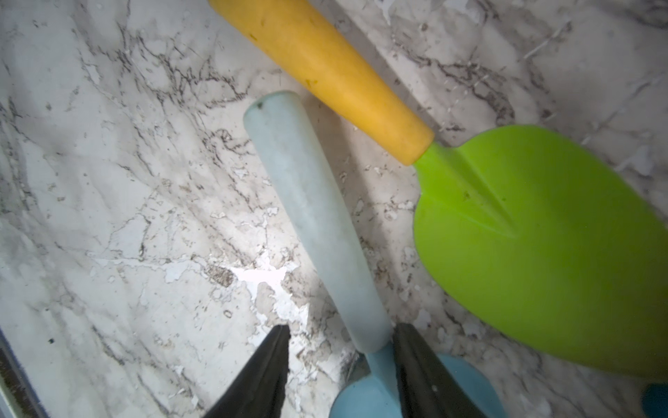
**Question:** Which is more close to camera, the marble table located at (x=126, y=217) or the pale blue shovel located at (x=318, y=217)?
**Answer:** pale blue shovel

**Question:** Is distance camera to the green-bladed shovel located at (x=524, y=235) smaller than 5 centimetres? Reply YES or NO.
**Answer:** NO.

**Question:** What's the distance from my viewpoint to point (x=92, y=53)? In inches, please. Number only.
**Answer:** 5.5

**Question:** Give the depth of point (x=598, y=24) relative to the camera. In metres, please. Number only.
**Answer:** 0.094

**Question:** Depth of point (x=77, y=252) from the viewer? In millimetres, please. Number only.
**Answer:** 144

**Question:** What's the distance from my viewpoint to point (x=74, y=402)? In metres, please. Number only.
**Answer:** 0.145

